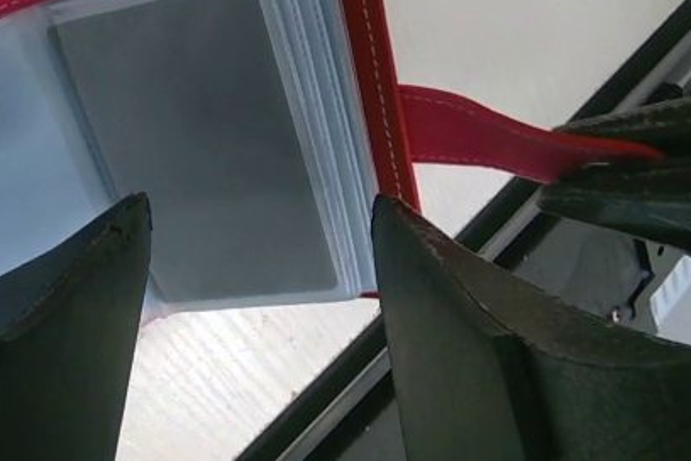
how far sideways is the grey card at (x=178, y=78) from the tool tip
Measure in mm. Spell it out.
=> left: eighteen millimetres
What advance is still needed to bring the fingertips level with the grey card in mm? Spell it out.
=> twenty-four millimetres
